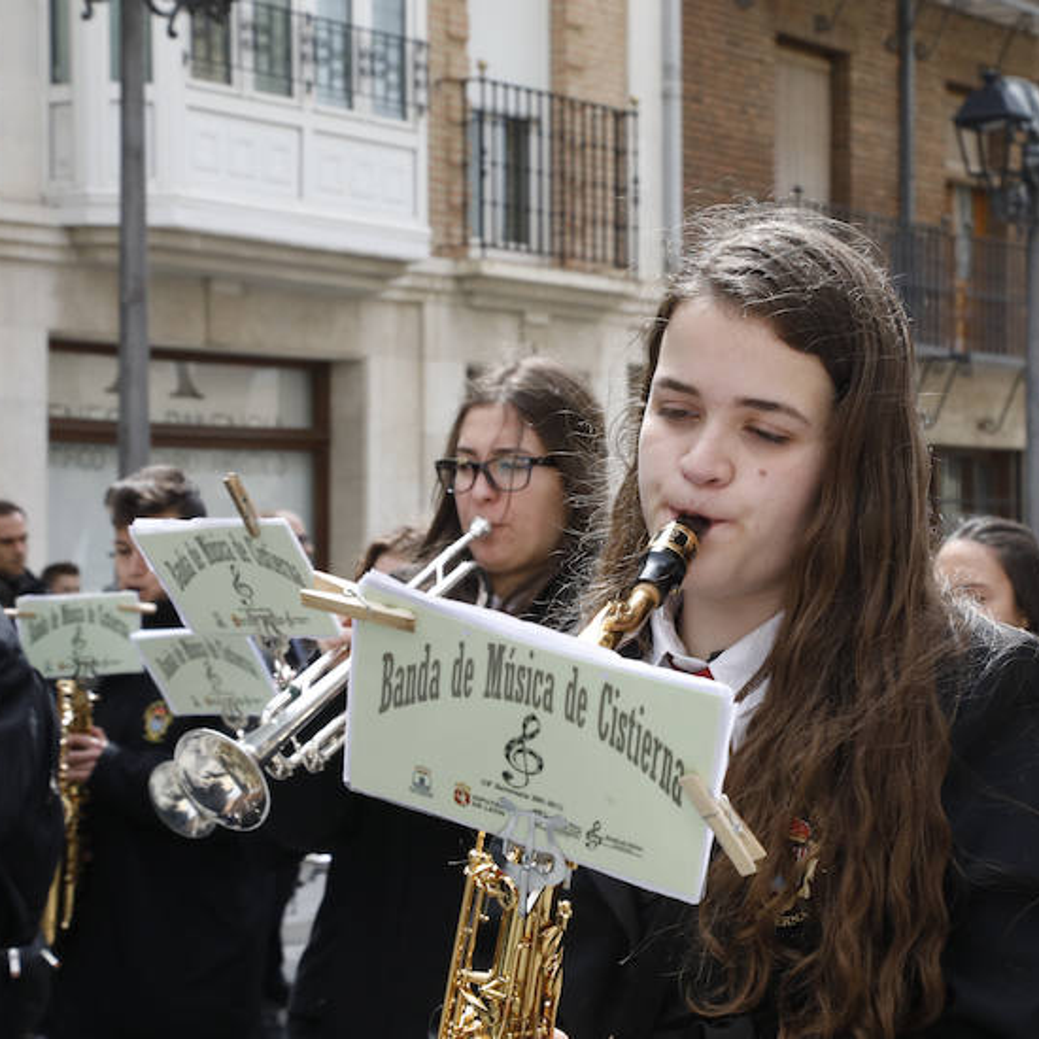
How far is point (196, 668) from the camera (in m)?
4.531
